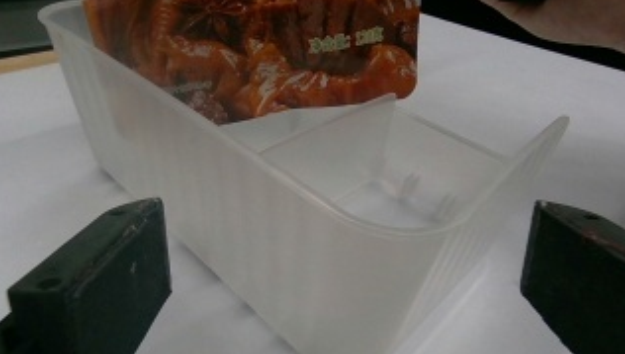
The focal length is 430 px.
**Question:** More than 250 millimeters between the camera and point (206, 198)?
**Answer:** no

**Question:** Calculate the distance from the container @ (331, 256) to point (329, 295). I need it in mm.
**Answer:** 19 millimeters

